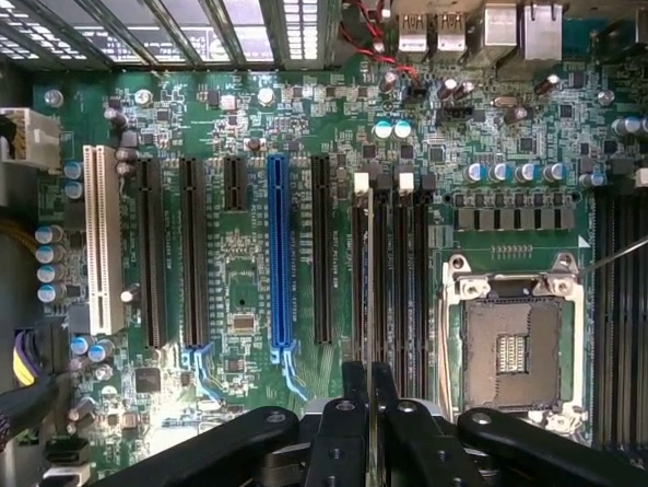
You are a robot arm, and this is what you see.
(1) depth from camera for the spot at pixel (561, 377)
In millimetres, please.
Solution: About 217 mm.
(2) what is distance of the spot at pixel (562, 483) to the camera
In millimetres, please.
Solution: About 82 mm.
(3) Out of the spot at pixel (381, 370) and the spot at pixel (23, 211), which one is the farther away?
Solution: The spot at pixel (23, 211).
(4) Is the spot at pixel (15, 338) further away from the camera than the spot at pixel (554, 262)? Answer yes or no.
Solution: No.
